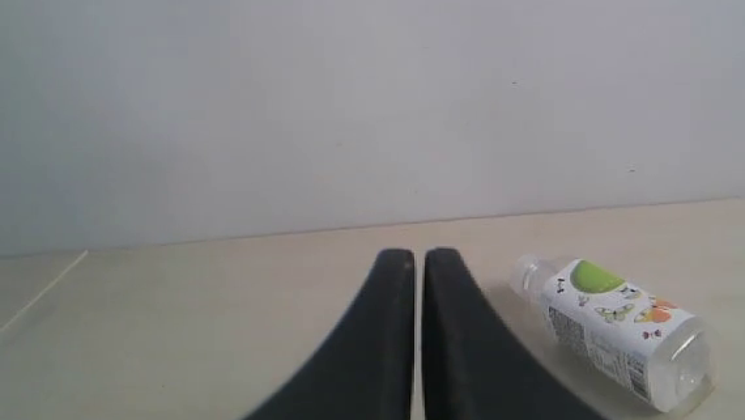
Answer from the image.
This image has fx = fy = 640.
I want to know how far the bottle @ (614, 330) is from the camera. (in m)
0.474
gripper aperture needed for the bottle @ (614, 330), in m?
0.071
